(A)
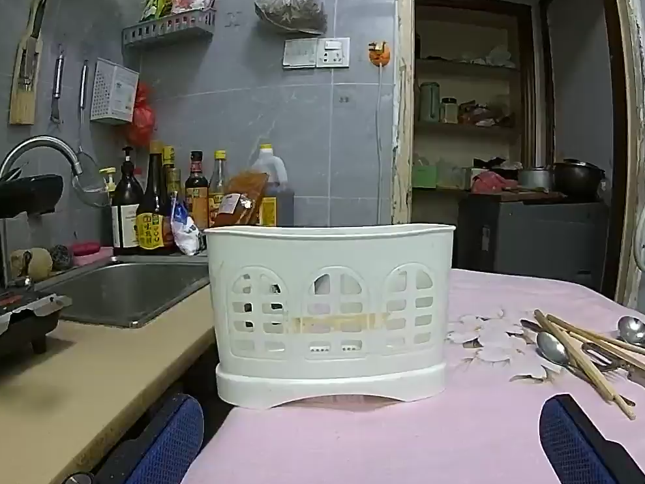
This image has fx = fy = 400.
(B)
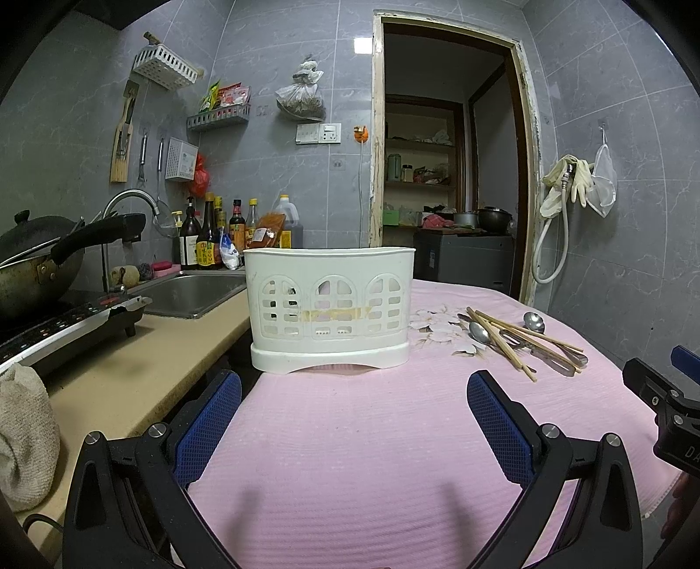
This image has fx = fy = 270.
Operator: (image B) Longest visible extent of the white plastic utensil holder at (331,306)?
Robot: 17.4 centimeters.
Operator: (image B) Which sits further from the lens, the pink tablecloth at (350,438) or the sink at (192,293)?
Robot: The sink.
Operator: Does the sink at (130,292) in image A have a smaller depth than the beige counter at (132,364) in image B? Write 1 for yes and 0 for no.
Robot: 0
